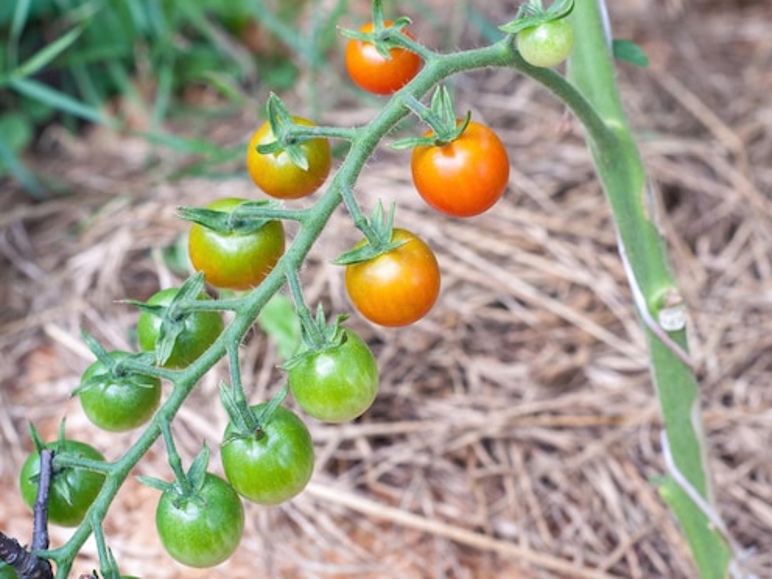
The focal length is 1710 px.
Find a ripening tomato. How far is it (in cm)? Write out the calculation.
Position in the image: (268, 458)
Edges: (231, 486), (307, 430)
Size in pixels = √((307 − 231)² + (486 − 430)²) = 94 px
True size ≈ 2.5 cm
Depth = focal length × true size / size in pixels = 1710 × 2.5 / 94 = 45.5 cm
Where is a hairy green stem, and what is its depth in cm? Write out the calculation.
Position in the image: (341, 190)
Edges: (42, 554), (635, 162)
Size in pixels = √((635 − 42)² + (554 − 162)²) = 711 px
True size ≈ 19.7 cm
Depth = focal length × true size / size in pixels = 1710 × 19.7 / 711 = 47.4 cm
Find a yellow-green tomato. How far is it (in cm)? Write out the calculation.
Position in the image: (235, 251)
Edges: (190, 252), (284, 249)
Size in pixels = √((284 − 190)² + (252 − 249)²) = 94 px
True size ≈ 2.6 cm
Depth = focal length × true size / size in pixels = 1710 × 2.6 / 94 = 47.3 cm
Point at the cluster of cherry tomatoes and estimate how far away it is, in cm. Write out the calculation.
Position in the image: (318, 369)
Edges: (5, 570), (556, 19)
Size in pixels = √((556 − 5)² + (570 − 19)²) = 779 px
True size ≈ 21.2 cm
Depth = focal length × true size / size in pixels = 1710 × 21.2 / 779 = 46.5 cm
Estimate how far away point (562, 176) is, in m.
0.897
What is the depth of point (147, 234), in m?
0.845
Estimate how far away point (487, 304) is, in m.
0.822
